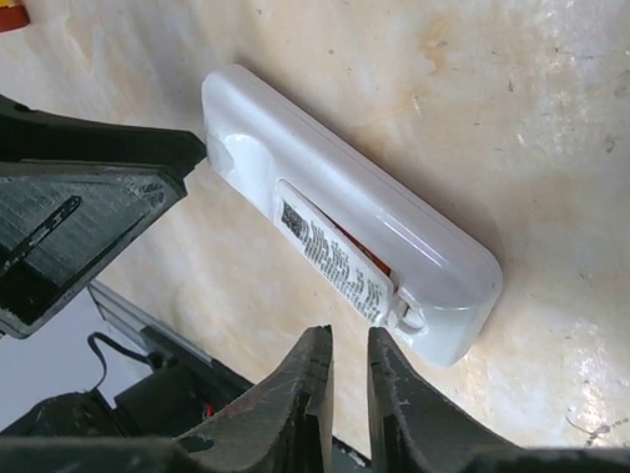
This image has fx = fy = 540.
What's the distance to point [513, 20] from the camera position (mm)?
Roughly 117 mm from the viewpoint.
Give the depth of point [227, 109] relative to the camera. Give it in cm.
That's 20 cm.
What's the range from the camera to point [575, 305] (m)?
0.14 m from the camera.
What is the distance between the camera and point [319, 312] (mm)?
That's 253 mm.
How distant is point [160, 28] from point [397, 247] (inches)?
Straight line: 6 in.
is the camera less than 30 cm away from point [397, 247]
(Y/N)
Y
